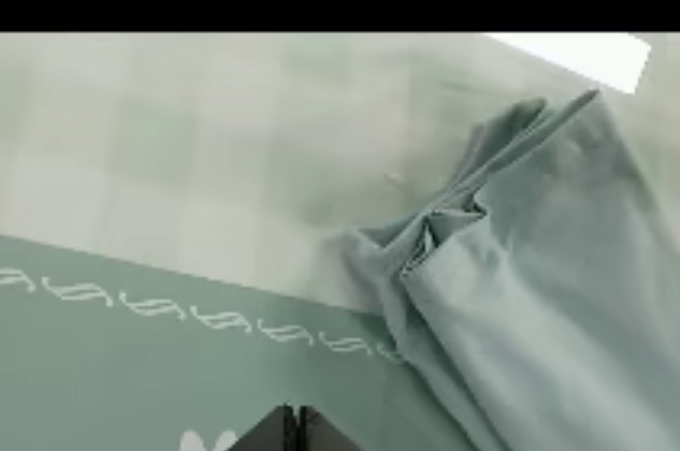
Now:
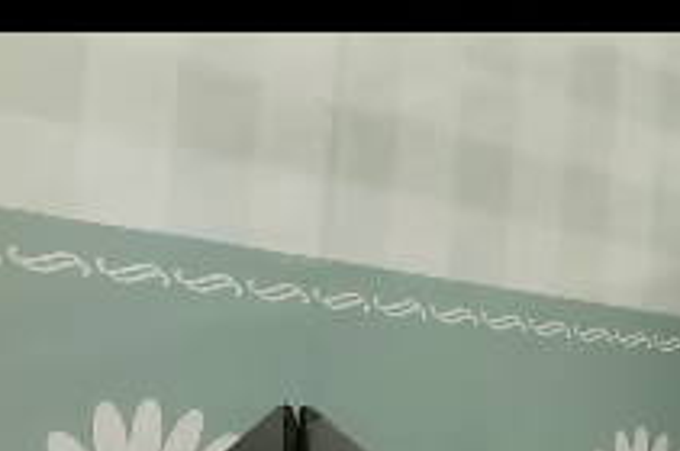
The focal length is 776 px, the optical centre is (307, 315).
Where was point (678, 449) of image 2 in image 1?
out of view
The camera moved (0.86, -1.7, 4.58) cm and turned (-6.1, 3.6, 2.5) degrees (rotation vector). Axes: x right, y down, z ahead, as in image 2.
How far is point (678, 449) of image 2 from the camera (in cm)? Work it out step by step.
Match in image 1: out of view, so can't triangulate
Estimated depth ≈ 48.5 cm
